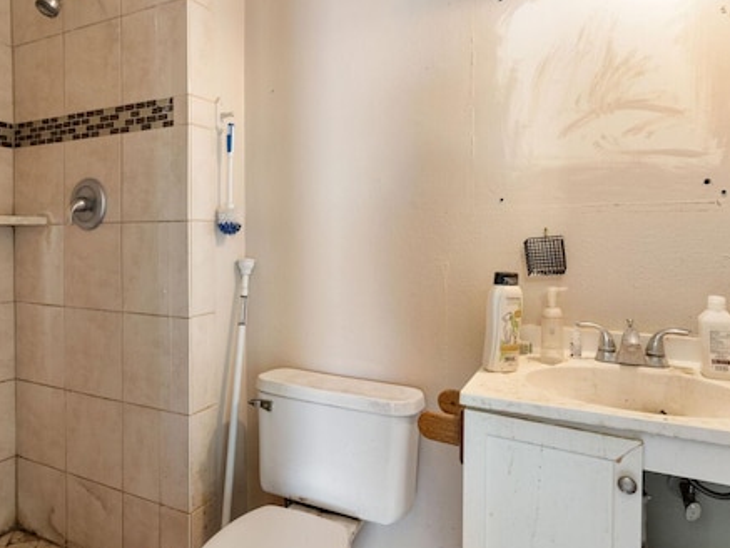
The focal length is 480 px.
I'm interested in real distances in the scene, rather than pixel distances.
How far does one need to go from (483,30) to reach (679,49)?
17.9 inches

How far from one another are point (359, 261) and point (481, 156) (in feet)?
1.50

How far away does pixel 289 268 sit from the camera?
156 centimetres

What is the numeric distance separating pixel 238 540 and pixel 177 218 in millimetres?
865

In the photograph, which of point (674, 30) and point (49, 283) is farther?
point (49, 283)

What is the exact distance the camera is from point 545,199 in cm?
129

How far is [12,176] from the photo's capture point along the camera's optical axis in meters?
1.66

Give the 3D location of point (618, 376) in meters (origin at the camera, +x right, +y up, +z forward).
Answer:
(0.57, -0.23, 1.15)

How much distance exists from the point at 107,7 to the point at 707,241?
180 centimetres

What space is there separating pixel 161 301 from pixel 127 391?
12.6 inches

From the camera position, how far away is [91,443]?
155cm

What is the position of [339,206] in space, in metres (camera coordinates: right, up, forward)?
(-0.08, 0.21, 1.49)

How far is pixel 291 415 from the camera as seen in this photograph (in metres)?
1.37

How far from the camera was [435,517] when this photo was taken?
1.42 meters

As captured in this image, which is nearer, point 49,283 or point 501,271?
point 501,271

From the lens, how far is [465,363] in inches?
54.3

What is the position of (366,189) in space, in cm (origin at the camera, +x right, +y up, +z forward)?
(0, 26, 145)

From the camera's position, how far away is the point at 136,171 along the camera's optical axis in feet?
4.69

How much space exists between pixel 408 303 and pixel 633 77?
2.60ft

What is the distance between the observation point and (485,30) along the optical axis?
1.32 metres

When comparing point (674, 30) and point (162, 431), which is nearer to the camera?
point (674, 30)
